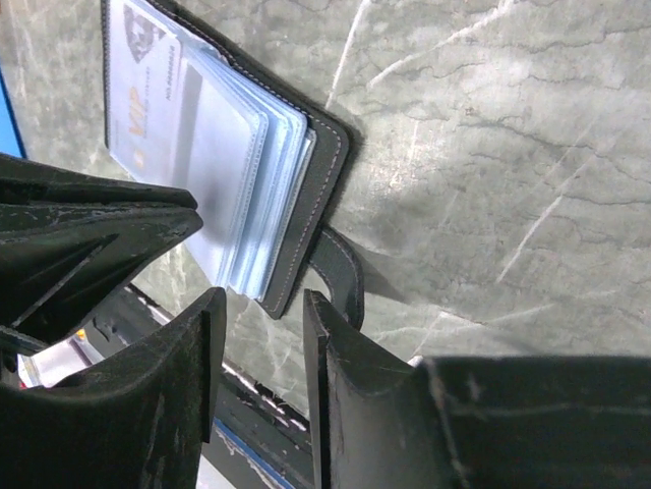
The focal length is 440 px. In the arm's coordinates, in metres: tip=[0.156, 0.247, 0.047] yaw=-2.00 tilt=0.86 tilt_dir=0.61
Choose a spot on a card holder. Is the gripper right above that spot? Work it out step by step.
Card holder: pixel (313, 247)
Where the gripper would land: (334, 259)
Offset right in the image ≈ -0.011 m
Offset up in the image ≈ 0.002 m
Image right, in the arm's axes = (cos(yaw), sin(yaw)) = (cos(-2.00), sin(-2.00)) = (-0.416, -0.909)
Image up, in the arm's axes = (-sin(yaw), cos(yaw)) = (0.909, -0.416)
Move = offset right × image right + offset up × image up = -0.011 × (-0.416, -0.909) + 0.002 × (0.909, -0.416) = (0.006, 0.009) m
Target = tip + move = (0.156, 0.247) + (0.006, 0.009) = (0.162, 0.256) m
Length of the move = √(0.006² + 0.009²) = 0.011 m
Lined up (within 0.02 m)? 0.011 < 0.02, so yes
